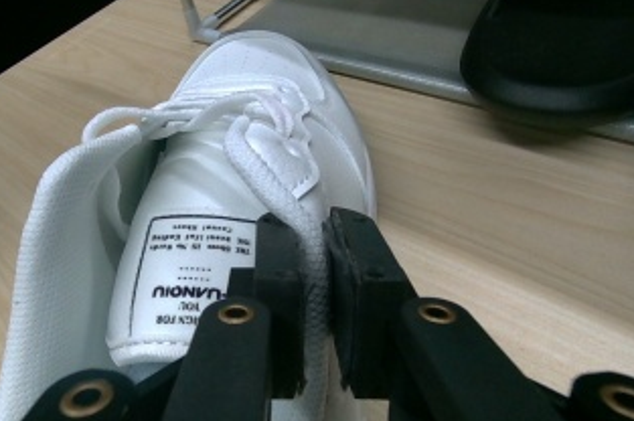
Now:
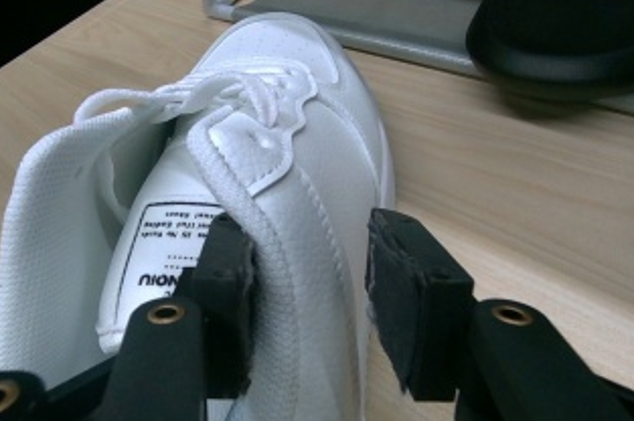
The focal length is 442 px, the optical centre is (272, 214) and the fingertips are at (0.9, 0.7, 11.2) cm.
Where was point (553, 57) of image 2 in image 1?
[551, 88]
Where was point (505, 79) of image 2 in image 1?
[502, 108]
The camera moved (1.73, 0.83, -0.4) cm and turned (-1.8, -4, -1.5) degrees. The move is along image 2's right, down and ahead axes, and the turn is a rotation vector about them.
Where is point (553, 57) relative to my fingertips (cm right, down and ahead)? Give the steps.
Same point in image 1: (551, 88)
Lens distortion: small
Corrected for the turn = (551, 88) rotated by (1.8, 4, 1.5) degrees = (603, 74)
Disparity in x = 603 - 553 = 50 px
Pixels from centre = 603 - 272 = 331 px
Depth = (focal length * move right - pixels from centre * move ahead) / disparity = (442 * 1.73 - 331 * (-0.4)) / 50 = (764.66 - (-132.4)) / 50 = 897.06 / 50 = 17.9 cm
Right of the camera = (x - centre x) * depth / focal length = (553 - 272) * 17.9 / 442 = 11.4 cm
Down from the camera = (y - centre y) * depth / focal length = (57 - 214) * 17.9 / 442 = -6.4 cm
Offset = (right, down, depth) - fingertips = (11.4, -6.4, 17.9) - (0.9, 0.7, 11.2) = (10.5, -7.1, 6.7) cm
Would closing now pinch that exact spot? no
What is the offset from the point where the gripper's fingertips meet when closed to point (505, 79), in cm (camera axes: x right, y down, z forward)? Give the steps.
Same point in image 1: (502, 108)
Lens distortion: small
Corrected for the turn = (502, 108) rotated by (1.8, 4, 1.5) degrees = (548, 95)
Disparity in x = 548 - 505 = 43 px
Pixels from centre = 548 - 272 = 276 px
Depth = (focal length * move right - pixels from centre * move ahead) / disparity = (442 * 1.73 - 276 * (-0.4)) / 43 = (764.66 - (-110.4)) / 43 = 875.06 / 43 = 20.4 cm
Right of the camera = (x - centre x) * depth / focal length = (505 - 272) * 20.4 / 442 = 10.8 cm
Down from the camera = (y - centre y) * depth / focal length = (79 - 214) * 20.4 / 442 = -6.2 cm
Offset = (right, down, depth) - fingertips = (10.8, -6.2, 20.4) - (0.9, 0.7, 11.2) = (9.9, -6.9, 9.2) cm
Would closing now pinch that exact spot? no
